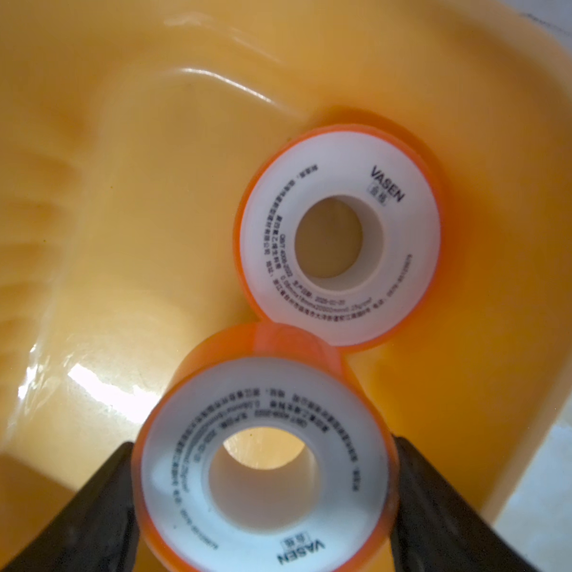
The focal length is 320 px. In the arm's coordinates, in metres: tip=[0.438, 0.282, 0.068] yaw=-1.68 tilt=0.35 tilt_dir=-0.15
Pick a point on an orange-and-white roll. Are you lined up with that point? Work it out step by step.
Orange-and-white roll: at (216, 535)
Going straight down, the gripper lands at: (262, 383)
Offset right in the picture ~ -0.012 m
Offset up in the picture ~ -0.003 m
Picture right, in the arm's axes = (cos(yaw), sin(yaw)) = (cos(-1.68), sin(-1.68)) = (-0.109, -0.994)
Picture up, in the arm's axes = (-sin(yaw), cos(yaw)) = (0.994, -0.109)
Move = offset right * picture right + offset up * picture up = -0.012 * (-0.109, -0.994) + (-0.003) * (0.994, -0.109) = (-0.002, 0.012) m
New position = tip + move = (0.438, 0.282) + (-0.002, 0.012) = (0.436, 0.294) m
Length of the move = sqrt((-0.002)**2 + 0.012**2) = 0.012 m
Lined up (within 0.02 m)? 0.012 < 0.02, so yes
